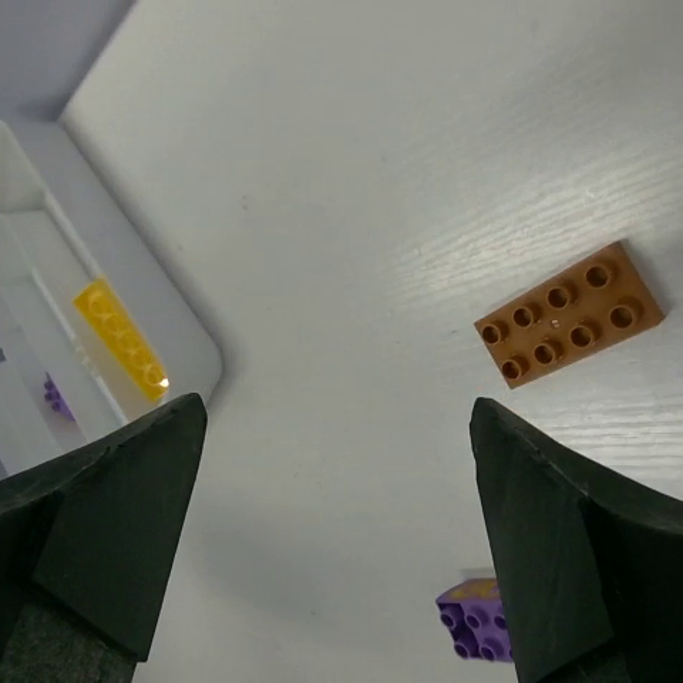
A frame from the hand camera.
with the gripper stationary, does the purple lego seen at x=473, y=615 need to move left to line up with it?
=> Yes
Hey, are your fingertips off to the left of the small orange studded plastic brick seen at x=595, y=305?
=> Yes
Which side of the image should the yellow lego seen at x=98, y=305 move toward to become horizontally centred?
=> right
Relative to the yellow lego seen at x=98, y=305, is the purple lego seen at x=473, y=615 closer to or farther from the camera?
=> closer
Quick one: is the yellow lego seen at x=98, y=305 farther from the lens than the small orange studded plastic brick seen at x=595, y=305, or closer?
=> farther
The purple lego seen at x=473, y=615 won't move. To reach it, does the small orange studded plastic brick seen at x=595, y=305 go up or down in the image?
=> down
Picture-wise, does getting the yellow lego seen at x=98, y=305 to the purple lego seen at x=473, y=615 require moving it down or up?
=> down
